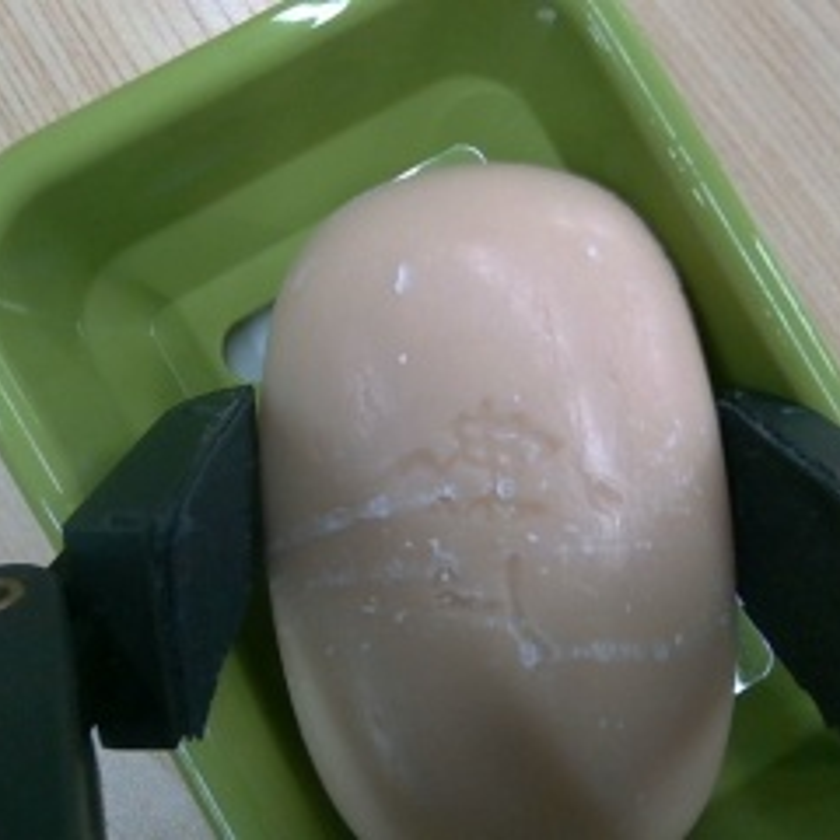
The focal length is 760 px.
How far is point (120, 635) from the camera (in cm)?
6.8
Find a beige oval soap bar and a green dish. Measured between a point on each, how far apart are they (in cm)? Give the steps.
Beige oval soap bar: at (498, 495), depth ~ 7.8 cm
Green dish: at (127, 232), depth ~ 10.2 cm
Offset across the image ~ 5.8 cm
Depth offset = 10.2 - 7.8 = 2.4 cm
Total distance = sqrt(offset across the image**2 + depth offset**2) = sqrt(5.8**2 + 2.4**2) = 6.3 cm
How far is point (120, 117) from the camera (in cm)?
8.9
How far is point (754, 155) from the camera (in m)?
0.13
